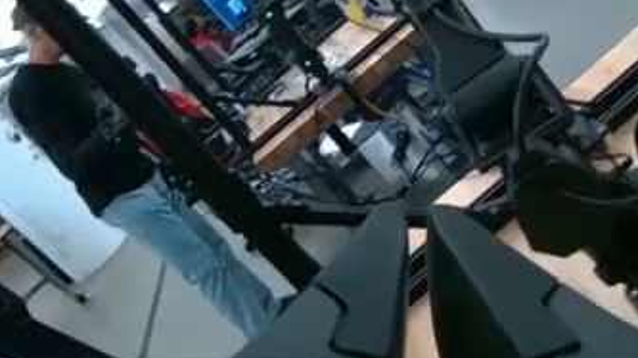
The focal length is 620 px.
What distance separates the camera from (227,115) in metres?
2.146

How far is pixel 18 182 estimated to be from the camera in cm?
573.9

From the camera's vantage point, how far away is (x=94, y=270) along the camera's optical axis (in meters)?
6.139

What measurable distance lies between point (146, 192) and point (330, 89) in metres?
0.710

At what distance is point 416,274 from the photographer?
2.813 ft

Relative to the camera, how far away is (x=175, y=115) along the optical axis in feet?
2.416

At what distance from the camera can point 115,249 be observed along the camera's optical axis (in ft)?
20.427

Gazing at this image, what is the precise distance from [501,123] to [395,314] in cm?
42.6

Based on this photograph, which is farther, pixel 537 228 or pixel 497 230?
pixel 497 230

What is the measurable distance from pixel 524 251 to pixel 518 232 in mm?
43

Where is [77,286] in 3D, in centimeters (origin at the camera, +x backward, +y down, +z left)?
(-605.6, 98.5, 223.7)

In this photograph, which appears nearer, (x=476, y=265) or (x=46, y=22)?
(x=476, y=265)

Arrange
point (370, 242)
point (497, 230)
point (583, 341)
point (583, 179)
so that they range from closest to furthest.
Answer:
point (583, 341), point (370, 242), point (583, 179), point (497, 230)

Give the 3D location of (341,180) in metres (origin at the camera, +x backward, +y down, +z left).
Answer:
(-3.191, 0.004, -0.124)

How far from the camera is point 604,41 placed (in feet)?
9.375

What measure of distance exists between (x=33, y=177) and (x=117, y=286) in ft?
4.262

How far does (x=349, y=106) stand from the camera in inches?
80.14

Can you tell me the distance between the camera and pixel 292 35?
83.03 inches

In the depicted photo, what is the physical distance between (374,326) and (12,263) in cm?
650.1

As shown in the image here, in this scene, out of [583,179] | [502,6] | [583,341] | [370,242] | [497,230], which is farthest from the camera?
[502,6]

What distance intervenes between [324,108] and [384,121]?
4.687 ft

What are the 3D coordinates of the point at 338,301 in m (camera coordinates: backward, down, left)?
(-0.070, 0.013, -0.002)

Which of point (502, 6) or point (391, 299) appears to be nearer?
point (391, 299)
